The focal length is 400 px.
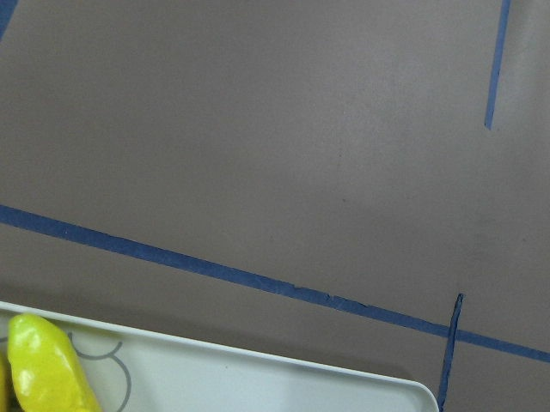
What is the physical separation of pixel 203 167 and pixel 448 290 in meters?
0.246

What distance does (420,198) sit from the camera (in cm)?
35.7

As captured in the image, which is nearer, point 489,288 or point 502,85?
point 489,288

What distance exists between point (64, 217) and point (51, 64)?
3.73 inches

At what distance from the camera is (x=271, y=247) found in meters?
0.295

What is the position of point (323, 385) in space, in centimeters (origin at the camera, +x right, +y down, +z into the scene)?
(3.6, 13.4, 30.2)

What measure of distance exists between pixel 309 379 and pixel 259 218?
0.126m

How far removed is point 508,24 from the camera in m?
0.425

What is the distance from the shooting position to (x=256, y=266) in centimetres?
29.0

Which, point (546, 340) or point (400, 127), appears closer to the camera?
point (400, 127)

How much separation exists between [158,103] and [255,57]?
83 mm

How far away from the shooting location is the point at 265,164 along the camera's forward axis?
0.979ft

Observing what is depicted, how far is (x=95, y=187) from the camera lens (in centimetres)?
25.1

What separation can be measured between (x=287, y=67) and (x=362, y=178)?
108mm

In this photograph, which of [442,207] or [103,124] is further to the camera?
[442,207]

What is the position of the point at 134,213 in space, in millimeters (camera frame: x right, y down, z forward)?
(-91, 3, 259)

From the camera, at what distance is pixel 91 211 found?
0.249 metres

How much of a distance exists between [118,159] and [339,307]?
19.6cm

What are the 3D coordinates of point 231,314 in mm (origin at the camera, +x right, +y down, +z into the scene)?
(-31, 74, 279)

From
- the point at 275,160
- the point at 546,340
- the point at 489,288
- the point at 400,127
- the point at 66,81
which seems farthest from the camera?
the point at 546,340

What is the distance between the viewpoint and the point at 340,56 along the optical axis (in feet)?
1.094

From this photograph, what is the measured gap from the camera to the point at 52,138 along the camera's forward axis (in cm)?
24.3

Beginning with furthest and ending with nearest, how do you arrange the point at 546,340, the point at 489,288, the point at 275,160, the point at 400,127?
the point at 546,340, the point at 489,288, the point at 400,127, the point at 275,160
